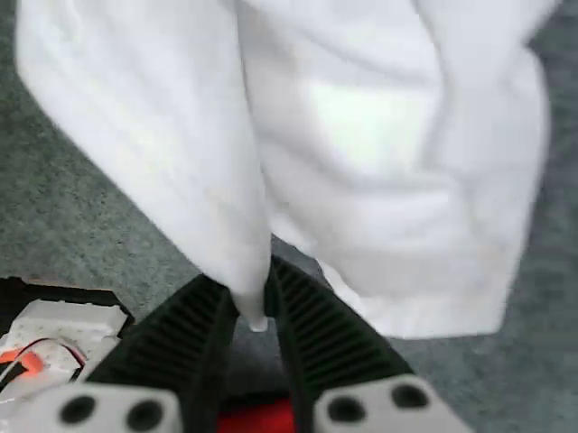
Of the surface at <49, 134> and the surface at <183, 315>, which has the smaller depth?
surface at <183, 315>

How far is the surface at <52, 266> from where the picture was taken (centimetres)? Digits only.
21.7

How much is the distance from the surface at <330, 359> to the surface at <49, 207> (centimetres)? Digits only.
16.8

